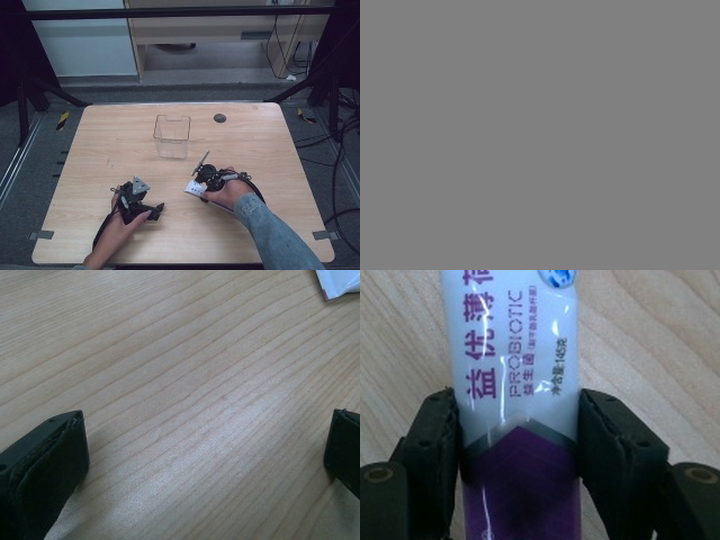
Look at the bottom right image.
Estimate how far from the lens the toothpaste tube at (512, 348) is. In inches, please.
3.6 inches

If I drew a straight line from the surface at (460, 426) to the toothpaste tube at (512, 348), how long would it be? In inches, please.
1.0 inches

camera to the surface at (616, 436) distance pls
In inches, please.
2.9 inches

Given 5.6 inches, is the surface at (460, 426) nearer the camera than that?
yes

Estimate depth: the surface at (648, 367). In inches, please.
4.5 inches

